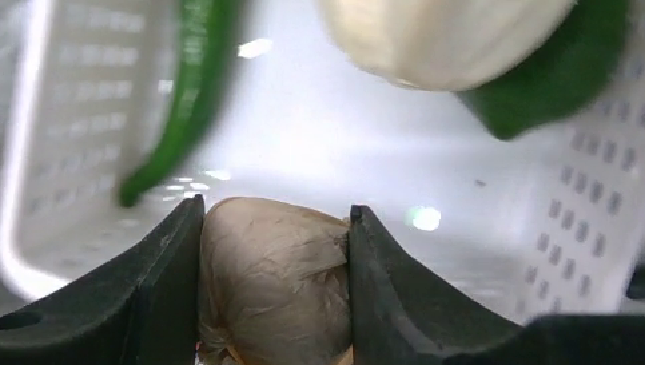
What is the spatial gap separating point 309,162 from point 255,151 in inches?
1.02

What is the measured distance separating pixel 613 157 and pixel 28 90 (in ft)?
0.677

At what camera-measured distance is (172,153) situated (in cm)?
26.3

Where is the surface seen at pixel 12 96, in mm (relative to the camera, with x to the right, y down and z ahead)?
(-159, -44, 287)

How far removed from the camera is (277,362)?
0.126 meters

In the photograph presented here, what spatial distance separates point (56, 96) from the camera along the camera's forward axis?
215mm

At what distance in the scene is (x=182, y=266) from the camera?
10.5 centimetres

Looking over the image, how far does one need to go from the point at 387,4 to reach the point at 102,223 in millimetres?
176

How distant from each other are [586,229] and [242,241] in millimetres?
137

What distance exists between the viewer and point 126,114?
10.43 inches

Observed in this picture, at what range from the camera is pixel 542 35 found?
0.496ft

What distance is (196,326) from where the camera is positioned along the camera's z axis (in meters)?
0.119

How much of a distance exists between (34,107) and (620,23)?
0.209 m

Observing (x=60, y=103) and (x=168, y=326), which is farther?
(x=60, y=103)

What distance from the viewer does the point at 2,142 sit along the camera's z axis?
0.293 meters

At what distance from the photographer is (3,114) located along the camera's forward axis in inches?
11.41

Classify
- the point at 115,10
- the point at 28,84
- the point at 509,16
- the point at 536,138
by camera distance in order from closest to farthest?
the point at 509,16 → the point at 28,84 → the point at 115,10 → the point at 536,138

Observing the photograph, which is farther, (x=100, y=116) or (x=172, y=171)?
(x=172, y=171)

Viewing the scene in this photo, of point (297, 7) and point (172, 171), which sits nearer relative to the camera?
point (297, 7)

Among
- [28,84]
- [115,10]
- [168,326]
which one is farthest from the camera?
[115,10]

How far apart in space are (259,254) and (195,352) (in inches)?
0.92

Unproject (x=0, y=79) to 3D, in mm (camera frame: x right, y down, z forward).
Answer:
(-165, -53, 286)

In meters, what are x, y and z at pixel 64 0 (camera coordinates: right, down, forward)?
(-0.092, -0.065, 0.199)
